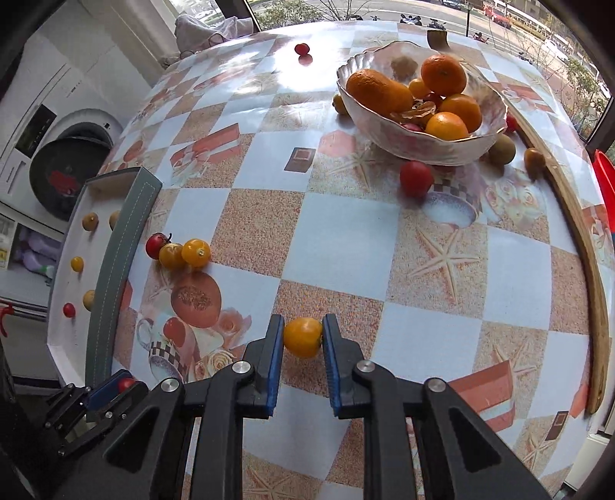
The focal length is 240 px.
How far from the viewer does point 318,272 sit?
0.481 feet

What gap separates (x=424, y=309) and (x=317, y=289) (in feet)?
0.218

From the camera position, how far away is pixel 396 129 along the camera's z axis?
10.9 cm

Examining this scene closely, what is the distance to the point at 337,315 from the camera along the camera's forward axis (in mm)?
136

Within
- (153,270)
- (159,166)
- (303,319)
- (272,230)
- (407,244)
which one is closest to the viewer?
(303,319)

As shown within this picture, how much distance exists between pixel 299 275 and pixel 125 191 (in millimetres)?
269

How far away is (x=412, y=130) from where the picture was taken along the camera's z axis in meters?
0.130

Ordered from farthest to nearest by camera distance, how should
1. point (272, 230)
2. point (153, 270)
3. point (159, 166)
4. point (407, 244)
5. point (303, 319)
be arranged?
point (159, 166), point (153, 270), point (272, 230), point (407, 244), point (303, 319)

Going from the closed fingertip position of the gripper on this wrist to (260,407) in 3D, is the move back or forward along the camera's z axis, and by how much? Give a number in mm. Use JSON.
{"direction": "back", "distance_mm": 68}

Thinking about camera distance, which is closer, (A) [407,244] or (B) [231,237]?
(A) [407,244]

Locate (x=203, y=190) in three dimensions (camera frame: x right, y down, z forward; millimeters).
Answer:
(-89, -65, 195)

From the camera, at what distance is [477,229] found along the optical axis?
12.5 centimetres

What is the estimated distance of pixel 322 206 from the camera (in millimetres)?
158

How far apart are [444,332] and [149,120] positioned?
1.599ft

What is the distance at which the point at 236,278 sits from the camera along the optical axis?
0.527ft

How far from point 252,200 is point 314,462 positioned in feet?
0.635

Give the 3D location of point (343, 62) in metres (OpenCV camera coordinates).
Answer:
(0.050, -0.240, 0.204)

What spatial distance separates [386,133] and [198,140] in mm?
205

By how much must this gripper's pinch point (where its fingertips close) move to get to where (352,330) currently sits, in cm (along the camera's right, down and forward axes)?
(2.8, 0.3, 0.3)

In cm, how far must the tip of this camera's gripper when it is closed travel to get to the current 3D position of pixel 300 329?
1.9

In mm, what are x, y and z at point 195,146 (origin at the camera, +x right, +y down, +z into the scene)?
(-118, -128, 220)

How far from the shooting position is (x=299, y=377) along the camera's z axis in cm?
13.1

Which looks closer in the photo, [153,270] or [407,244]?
[407,244]

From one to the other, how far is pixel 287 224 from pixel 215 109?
20.1 cm

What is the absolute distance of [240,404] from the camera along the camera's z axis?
62 millimetres

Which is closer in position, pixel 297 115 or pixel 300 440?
pixel 300 440

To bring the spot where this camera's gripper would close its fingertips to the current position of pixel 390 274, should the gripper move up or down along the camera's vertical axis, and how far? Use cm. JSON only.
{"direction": "up", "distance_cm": 2.9}
